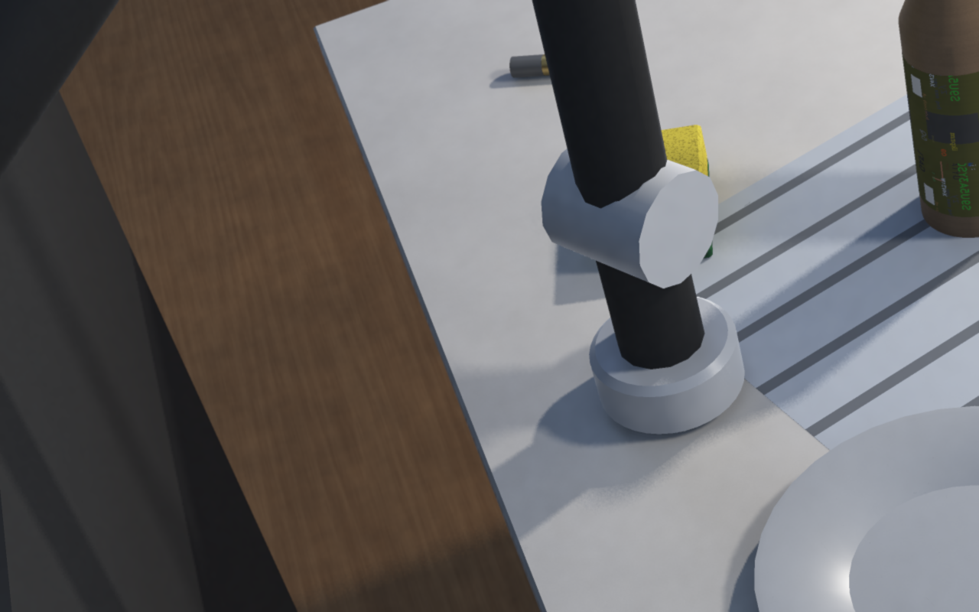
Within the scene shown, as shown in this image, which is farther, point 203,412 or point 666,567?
point 203,412

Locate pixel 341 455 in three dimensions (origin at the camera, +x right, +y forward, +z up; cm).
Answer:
(-15.9, 212.3, -16.1)

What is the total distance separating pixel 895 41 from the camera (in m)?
1.245

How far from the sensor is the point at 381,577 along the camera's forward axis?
1.974 meters

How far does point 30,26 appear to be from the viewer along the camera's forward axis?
27.76 inches

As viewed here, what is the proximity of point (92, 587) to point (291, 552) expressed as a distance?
3.788ft

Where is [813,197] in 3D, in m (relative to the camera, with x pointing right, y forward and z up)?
(0.189, 1.148, 0.063)

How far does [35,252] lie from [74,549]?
0.239 m

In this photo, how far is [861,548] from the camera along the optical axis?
0.937m

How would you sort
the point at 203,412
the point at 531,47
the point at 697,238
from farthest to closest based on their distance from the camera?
the point at 203,412
the point at 531,47
the point at 697,238

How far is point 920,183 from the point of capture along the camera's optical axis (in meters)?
1.093

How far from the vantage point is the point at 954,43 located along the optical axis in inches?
39.66

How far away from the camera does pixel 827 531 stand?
942 mm

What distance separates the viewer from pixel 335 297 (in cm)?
233.3

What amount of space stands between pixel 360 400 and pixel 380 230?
0.986 ft

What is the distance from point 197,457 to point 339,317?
85.5 centimetres

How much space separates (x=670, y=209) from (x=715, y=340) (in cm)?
10.4

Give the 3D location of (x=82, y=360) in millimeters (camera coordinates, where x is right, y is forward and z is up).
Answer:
(-224, 1083, -30)

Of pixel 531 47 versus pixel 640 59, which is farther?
pixel 531 47

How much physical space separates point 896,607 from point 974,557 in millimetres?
46

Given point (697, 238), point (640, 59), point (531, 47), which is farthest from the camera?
point (531, 47)

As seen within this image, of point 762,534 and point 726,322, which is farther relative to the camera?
point 726,322

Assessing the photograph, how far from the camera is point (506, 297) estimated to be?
114.6 cm
